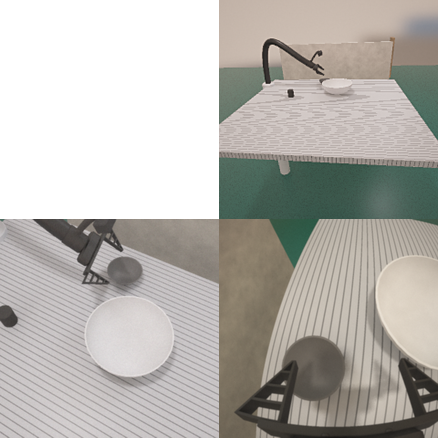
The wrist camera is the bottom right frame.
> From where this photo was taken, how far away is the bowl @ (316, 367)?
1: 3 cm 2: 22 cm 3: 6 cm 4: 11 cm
2: 22 cm
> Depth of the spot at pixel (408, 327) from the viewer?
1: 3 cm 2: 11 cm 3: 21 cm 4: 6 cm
3: 21 cm
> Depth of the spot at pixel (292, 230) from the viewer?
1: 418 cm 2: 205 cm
2: 205 cm
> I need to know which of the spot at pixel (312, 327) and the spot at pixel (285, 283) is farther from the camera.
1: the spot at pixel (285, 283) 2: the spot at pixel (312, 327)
1: the spot at pixel (285, 283)
